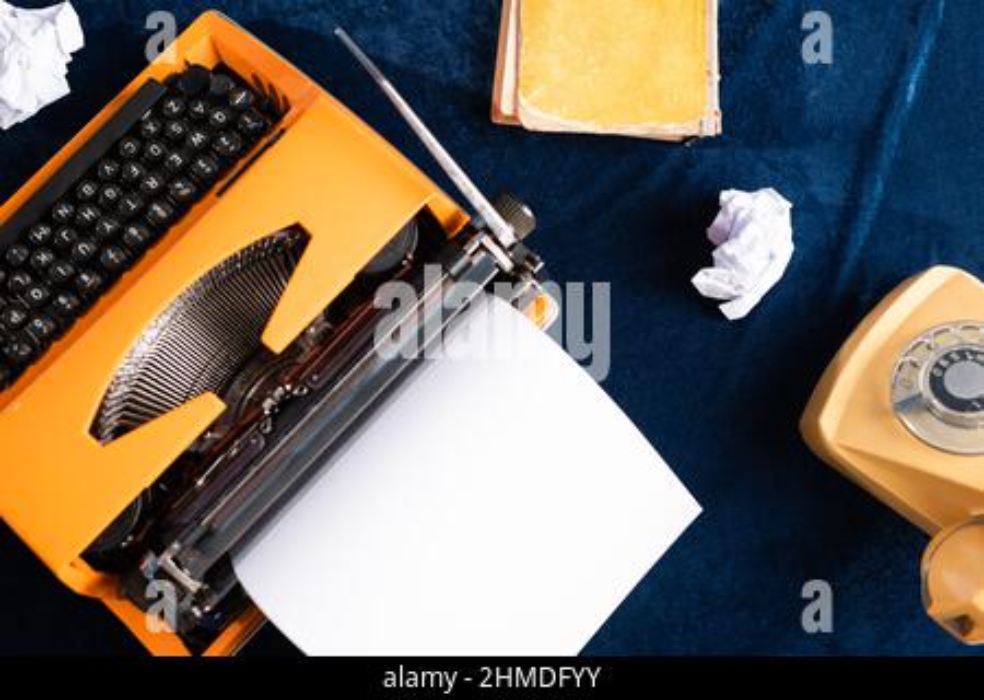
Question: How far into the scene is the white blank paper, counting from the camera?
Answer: That's 1.14 meters.

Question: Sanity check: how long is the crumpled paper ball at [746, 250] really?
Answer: Approximately 0.09 meters.

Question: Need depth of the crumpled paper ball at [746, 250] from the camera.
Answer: I'd estimate 1.36 meters.

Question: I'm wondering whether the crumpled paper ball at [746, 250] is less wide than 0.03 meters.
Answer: No

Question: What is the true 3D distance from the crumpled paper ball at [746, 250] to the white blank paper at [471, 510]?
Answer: ~0.33 meters

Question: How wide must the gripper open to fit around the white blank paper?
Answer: That'd be about 0.23 meters.

